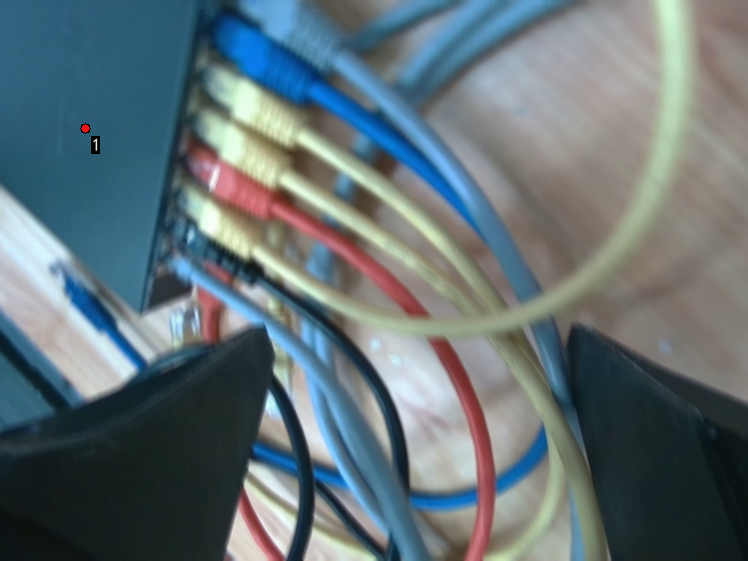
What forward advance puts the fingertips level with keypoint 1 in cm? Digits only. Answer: 7.5
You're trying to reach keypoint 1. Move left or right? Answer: left
